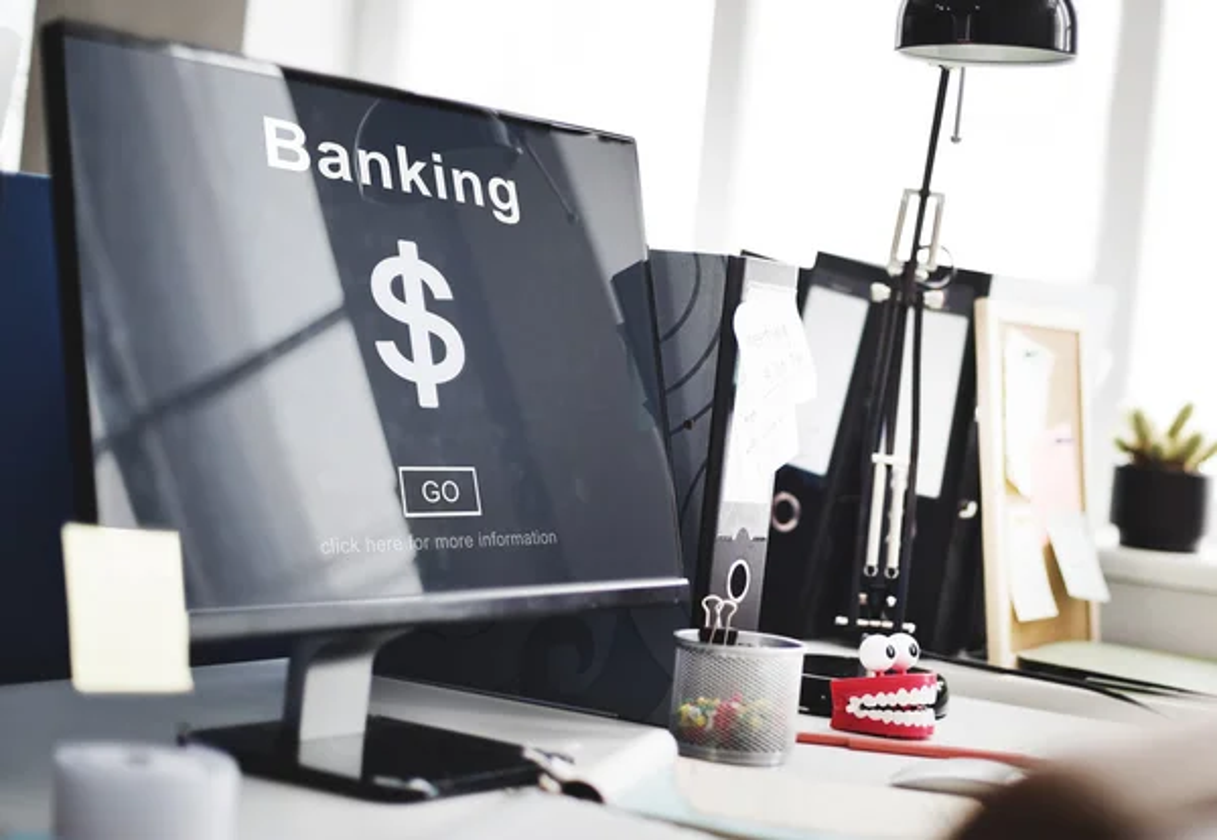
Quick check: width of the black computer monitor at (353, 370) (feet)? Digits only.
1.6
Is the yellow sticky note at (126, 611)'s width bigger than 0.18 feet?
yes
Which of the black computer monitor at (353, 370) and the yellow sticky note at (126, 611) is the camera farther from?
black computer monitor
